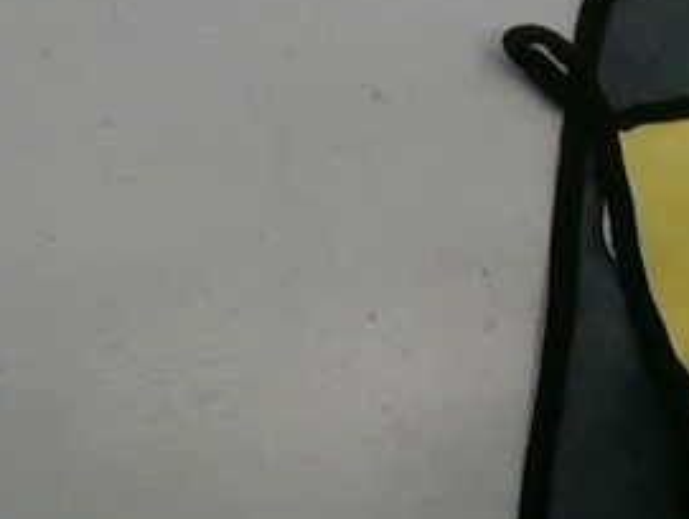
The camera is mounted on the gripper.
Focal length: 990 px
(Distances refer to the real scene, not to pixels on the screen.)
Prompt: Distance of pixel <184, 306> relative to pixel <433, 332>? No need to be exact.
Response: Roughly 8 centimeters.

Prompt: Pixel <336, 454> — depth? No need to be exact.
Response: Roughly 31 centimeters.

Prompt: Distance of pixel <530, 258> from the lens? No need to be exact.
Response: Roughly 35 centimeters.

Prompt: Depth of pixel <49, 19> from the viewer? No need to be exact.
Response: Roughly 33 centimeters.

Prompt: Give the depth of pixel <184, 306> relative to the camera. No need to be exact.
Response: Roughly 31 centimeters.

